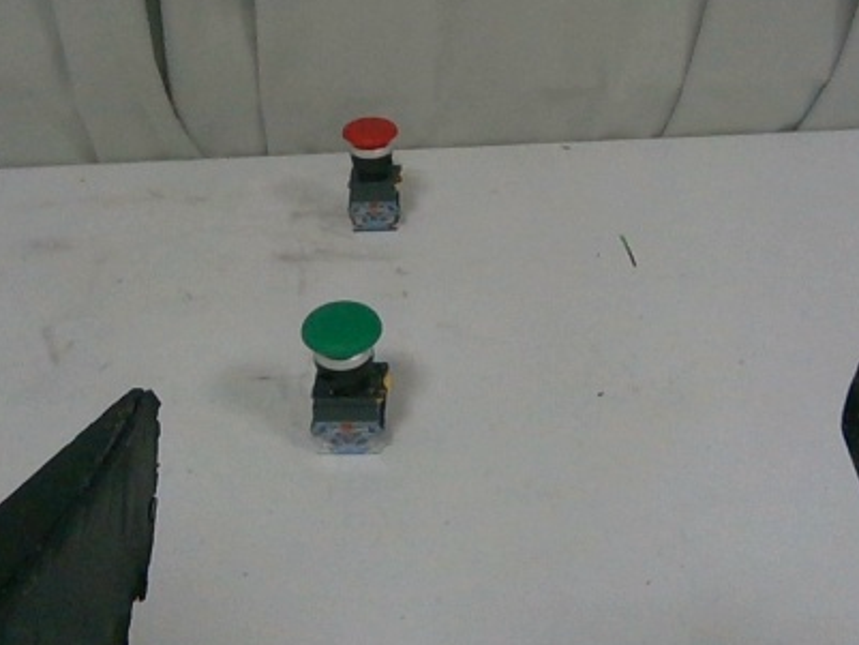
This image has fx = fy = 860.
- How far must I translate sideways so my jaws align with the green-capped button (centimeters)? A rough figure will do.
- Left: 4 centimeters
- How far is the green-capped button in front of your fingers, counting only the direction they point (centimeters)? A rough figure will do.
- 24 centimeters
